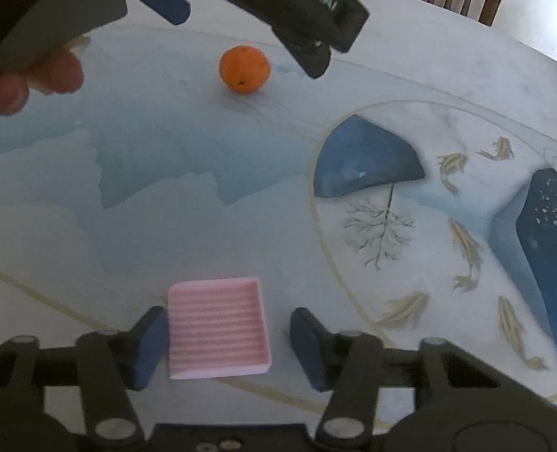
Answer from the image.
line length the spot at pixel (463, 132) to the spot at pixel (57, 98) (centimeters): 31.7
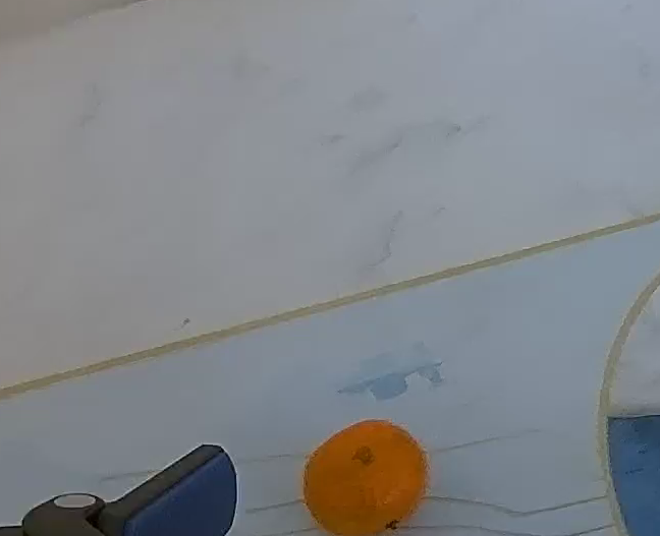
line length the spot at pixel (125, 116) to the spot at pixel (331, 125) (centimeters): 10.8
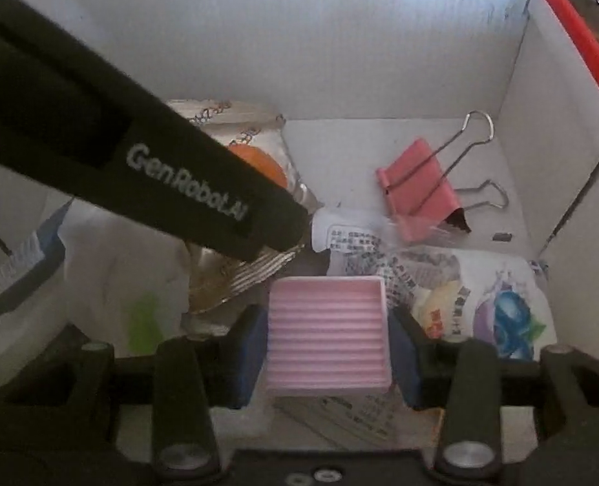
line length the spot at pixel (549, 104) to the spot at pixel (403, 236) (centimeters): 8.9
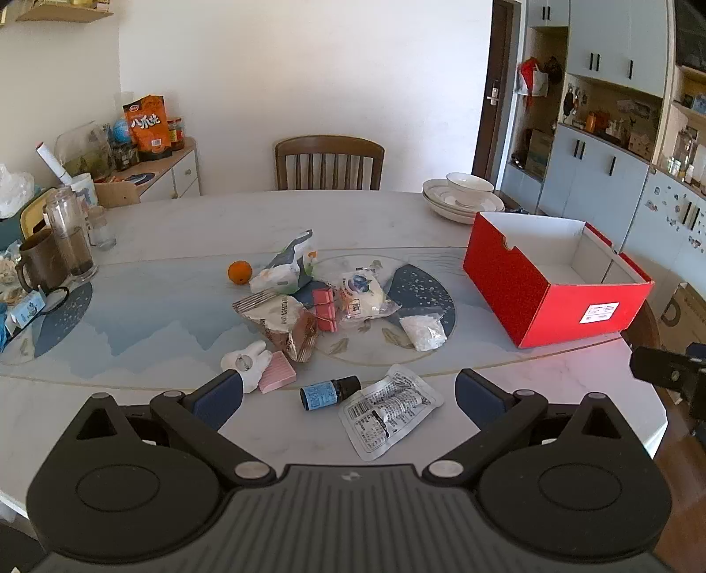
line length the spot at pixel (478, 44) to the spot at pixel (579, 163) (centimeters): 107.3
